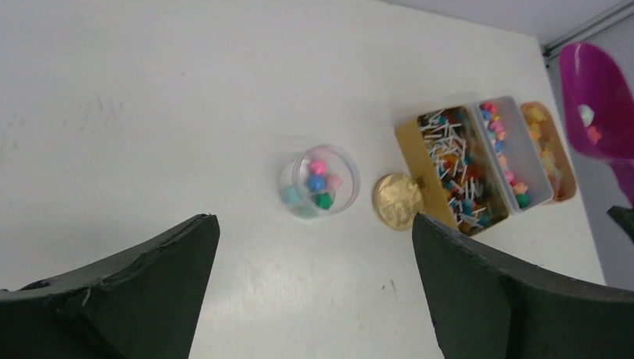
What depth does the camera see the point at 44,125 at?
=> 35.0 centimetres
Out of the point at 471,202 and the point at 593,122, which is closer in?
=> the point at 593,122
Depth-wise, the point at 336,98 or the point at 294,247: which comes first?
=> the point at 294,247
